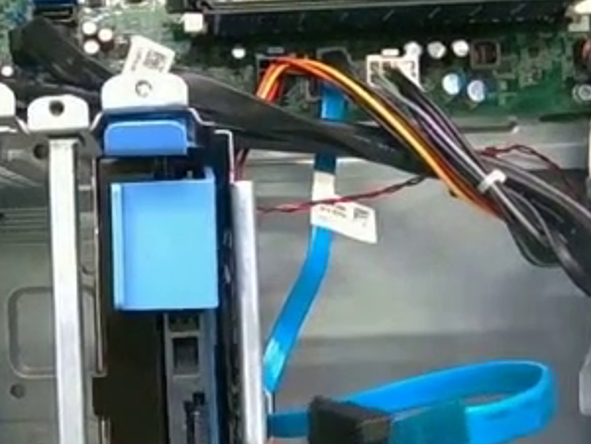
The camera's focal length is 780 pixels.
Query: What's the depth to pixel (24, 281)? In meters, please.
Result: 0.301 meters
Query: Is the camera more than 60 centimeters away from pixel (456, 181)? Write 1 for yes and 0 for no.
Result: 0
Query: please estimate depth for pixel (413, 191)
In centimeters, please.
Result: 32.7 centimeters
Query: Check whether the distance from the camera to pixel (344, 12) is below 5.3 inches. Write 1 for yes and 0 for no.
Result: 0
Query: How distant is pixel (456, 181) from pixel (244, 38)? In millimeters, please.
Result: 99 millimeters
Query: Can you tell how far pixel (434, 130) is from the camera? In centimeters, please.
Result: 25.6 centimeters
